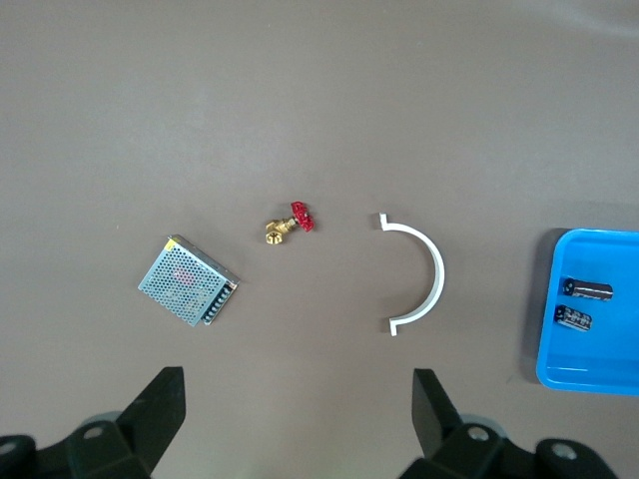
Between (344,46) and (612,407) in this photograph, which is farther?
(612,407)

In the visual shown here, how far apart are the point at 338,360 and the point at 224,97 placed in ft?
1.539

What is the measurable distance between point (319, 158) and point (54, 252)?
1.545 feet

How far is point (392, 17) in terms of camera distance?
22.88 inches

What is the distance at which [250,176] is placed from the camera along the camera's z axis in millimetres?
620

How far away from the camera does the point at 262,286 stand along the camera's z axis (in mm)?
644

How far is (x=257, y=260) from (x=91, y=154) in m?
0.318

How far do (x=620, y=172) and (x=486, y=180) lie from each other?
210 millimetres

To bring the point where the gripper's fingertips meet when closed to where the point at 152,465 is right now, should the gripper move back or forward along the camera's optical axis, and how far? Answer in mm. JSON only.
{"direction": "back", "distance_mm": 36}

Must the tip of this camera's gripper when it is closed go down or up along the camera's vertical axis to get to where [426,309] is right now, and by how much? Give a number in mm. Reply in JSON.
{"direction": "down", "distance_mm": 43}

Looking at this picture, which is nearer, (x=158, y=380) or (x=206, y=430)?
(x=158, y=380)

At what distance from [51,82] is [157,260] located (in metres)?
0.329

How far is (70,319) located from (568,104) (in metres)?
0.887

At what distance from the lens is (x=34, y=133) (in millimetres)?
618

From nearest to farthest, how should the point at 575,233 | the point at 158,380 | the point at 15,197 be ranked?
the point at 158,380 < the point at 575,233 < the point at 15,197

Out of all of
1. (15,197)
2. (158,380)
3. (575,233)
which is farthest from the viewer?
(15,197)

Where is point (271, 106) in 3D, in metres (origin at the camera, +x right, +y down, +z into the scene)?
(-0.081, -0.215, 0.604)

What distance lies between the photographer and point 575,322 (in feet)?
1.989

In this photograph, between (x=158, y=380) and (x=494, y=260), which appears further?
(x=494, y=260)

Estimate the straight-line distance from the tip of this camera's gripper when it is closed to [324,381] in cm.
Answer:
53.1

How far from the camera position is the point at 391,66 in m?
0.591

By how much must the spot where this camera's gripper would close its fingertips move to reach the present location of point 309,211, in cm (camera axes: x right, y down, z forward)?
(-1.2, -11.5, 46.1)

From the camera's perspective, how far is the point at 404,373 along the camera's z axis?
2.162 ft

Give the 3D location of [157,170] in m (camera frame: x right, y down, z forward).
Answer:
(-0.267, -0.119, 0.622)

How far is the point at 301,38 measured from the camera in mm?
589

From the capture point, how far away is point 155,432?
0.126 m

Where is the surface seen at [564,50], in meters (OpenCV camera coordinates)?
(0.367, -0.294, 0.581)
